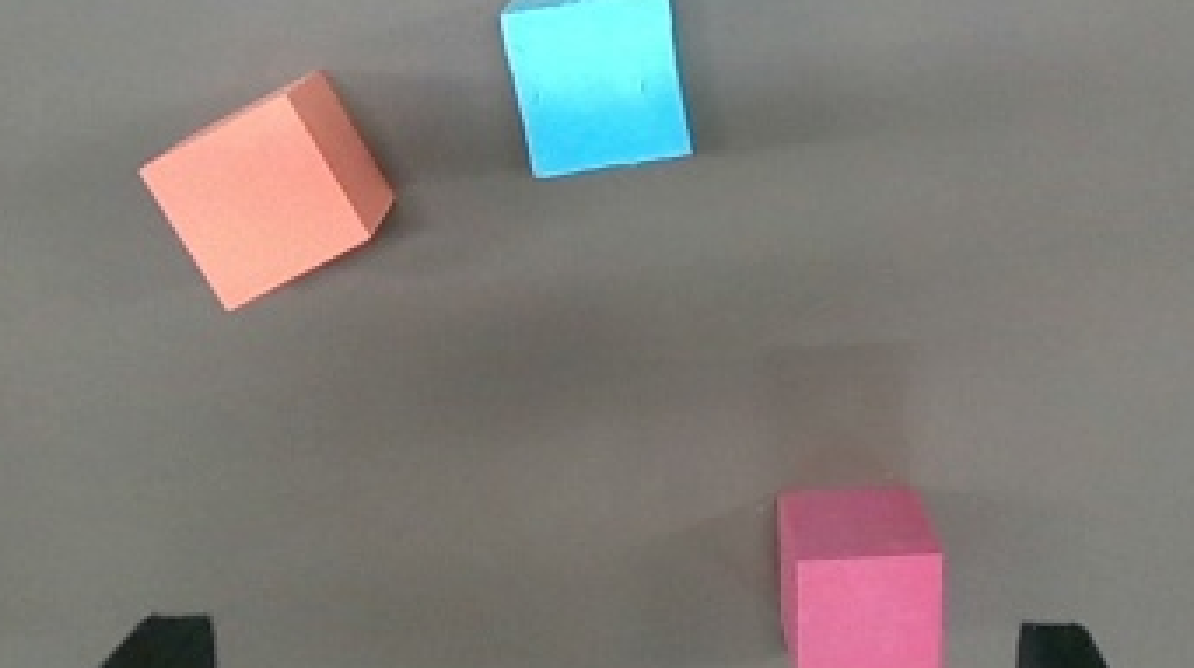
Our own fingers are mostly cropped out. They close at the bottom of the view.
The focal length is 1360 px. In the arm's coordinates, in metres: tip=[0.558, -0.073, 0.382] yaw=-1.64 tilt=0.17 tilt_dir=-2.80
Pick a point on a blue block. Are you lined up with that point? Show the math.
Blue block: at (597, 78)
Spot straight below the gripper: (615, 96)
Offset right in the picture ≈ -0.006 m
Offset up in the picture ≈ 0.007 m
Picture right, in the arm's axes = (cos(yaw), sin(yaw)) = (cos(-1.64), sin(-1.64)) = (-0.069, -0.998)
Picture up, in the arm's axes = (-sin(yaw), cos(yaw)) = (0.998, -0.069)
Move = offset right × picture right + offset up × picture up = -0.006 × (-0.069, -0.998) + 0.007 × (0.998, -0.069) = (0.007, 0.006) m
Target = tip + move = (0.558, -0.073) + (0.007, 0.006) = (0.565, -0.067) m
Distance to move = √(0.007² + 0.006²) = 0.009 m
Lined up (within 0.02 m)? 0.009 < 0.02, so yes
